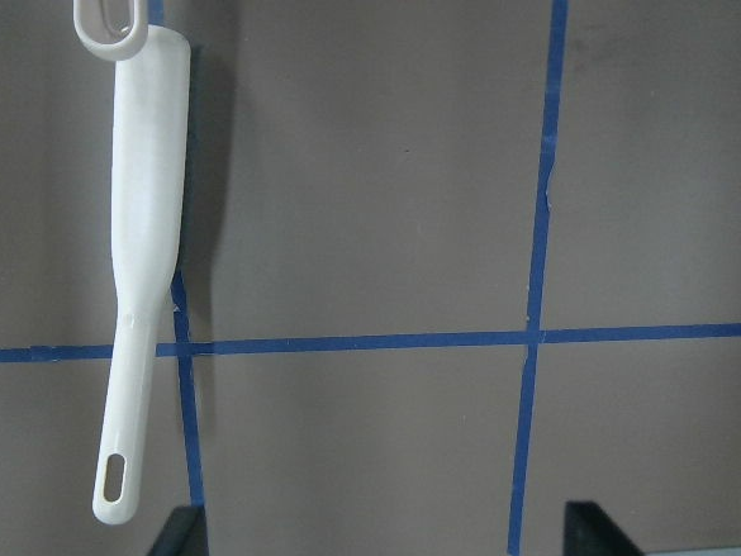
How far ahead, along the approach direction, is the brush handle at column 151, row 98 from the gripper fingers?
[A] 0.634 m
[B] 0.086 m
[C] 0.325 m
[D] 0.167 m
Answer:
D
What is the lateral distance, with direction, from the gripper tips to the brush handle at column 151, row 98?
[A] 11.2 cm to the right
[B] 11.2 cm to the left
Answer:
B
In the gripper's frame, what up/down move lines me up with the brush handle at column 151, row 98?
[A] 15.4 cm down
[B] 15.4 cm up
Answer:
B
